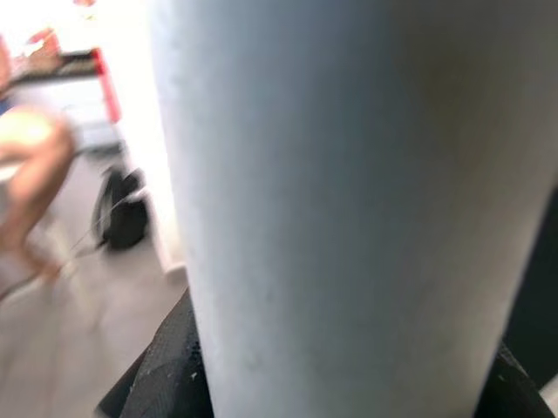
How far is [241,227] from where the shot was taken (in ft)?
0.175

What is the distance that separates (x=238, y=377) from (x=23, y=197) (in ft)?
3.713

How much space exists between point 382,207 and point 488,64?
22 mm

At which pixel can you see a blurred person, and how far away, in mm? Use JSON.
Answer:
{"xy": [26, 166], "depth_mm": 933}

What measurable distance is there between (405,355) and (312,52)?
0.161 ft

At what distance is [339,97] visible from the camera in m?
0.044

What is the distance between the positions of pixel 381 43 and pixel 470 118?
0.050 feet

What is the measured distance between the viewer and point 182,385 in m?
0.062

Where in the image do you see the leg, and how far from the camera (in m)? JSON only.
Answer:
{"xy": [349, 210], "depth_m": 0.048}

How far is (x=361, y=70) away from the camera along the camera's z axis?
0.043 metres

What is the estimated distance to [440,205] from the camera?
0.159 ft

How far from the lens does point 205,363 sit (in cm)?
6.6

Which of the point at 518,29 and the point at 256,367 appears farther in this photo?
the point at 256,367

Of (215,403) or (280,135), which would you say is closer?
(280,135)

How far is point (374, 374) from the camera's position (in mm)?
59

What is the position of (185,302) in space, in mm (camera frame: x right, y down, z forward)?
(-20, 21, 76)

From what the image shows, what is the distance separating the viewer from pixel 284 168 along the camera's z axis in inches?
1.89

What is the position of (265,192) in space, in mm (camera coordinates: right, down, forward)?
(-2, -2, 50)
